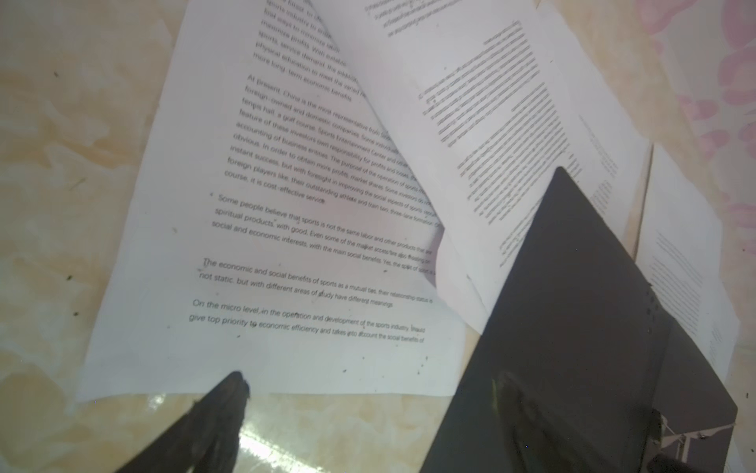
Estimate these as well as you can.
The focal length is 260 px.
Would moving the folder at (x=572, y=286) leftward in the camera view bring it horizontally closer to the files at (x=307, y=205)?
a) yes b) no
a
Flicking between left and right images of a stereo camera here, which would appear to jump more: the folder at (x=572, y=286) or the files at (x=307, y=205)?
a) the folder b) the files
b
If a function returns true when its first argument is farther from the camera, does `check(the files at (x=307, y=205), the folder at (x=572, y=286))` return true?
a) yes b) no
b
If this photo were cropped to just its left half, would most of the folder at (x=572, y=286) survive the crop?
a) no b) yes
a
